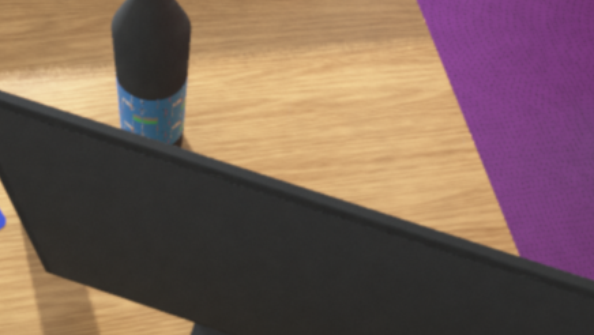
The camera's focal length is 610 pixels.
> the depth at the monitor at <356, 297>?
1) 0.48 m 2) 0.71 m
1
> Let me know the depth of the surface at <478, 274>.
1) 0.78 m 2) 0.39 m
2
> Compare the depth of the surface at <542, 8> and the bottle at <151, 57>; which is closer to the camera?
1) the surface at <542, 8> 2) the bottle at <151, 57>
2
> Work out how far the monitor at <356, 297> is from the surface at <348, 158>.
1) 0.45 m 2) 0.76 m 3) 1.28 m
1
